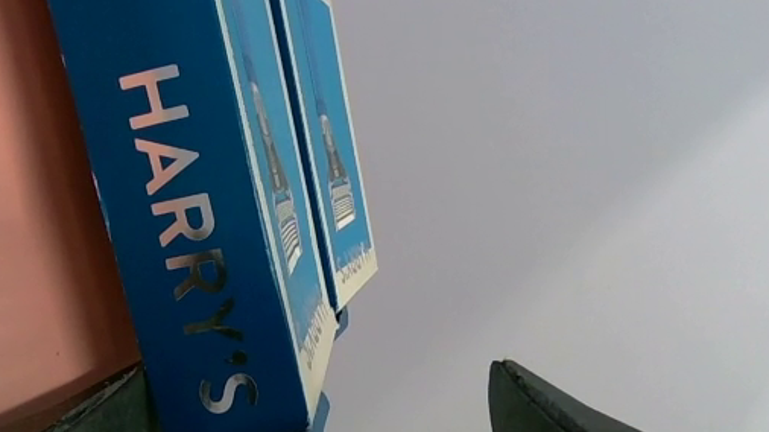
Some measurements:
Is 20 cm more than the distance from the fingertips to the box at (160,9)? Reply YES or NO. YES
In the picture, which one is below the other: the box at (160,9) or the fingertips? the fingertips
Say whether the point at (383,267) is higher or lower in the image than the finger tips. higher
